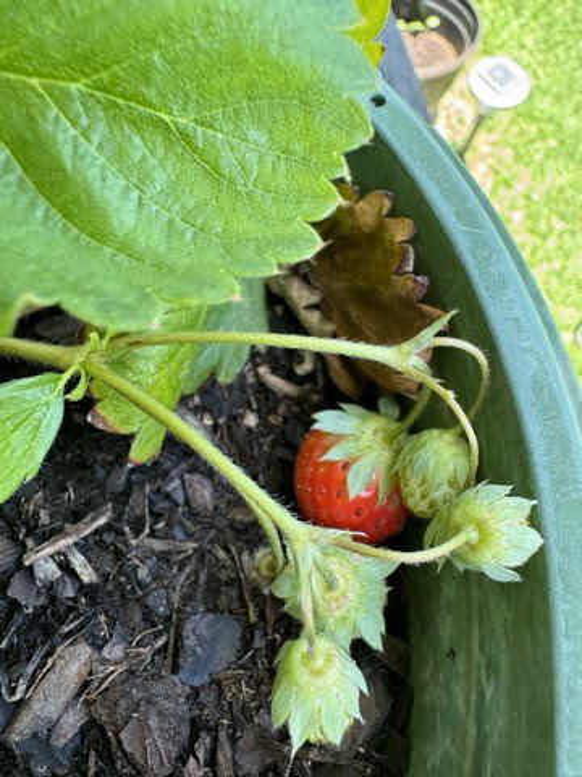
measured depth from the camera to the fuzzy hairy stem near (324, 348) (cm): 29
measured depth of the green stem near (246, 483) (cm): 29
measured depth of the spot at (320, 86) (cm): 27
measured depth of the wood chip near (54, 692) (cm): 32
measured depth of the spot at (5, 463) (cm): 29
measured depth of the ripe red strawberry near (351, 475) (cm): 33
